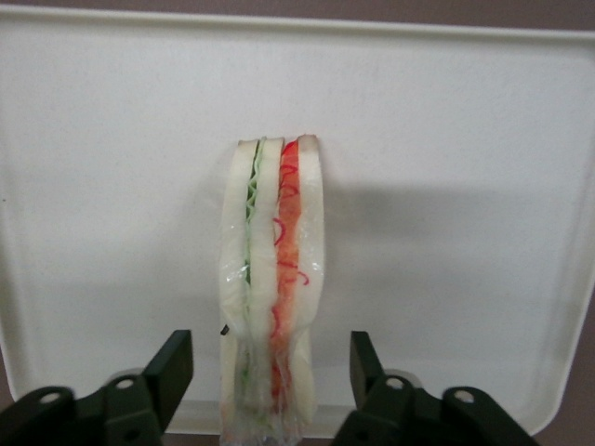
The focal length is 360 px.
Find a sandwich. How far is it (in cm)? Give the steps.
Location: (272, 279)
Edges: (219, 290), (321, 290)
Apparent size = 321 - 219 = 102 px
Real size ~ 4.5 cm
Distance = focal length * real size / apparent size = 360 * 4.5 / 102 = 15.9 cm
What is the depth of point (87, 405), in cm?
10.8
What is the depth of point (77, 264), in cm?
23.1
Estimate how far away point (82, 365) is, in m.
0.251
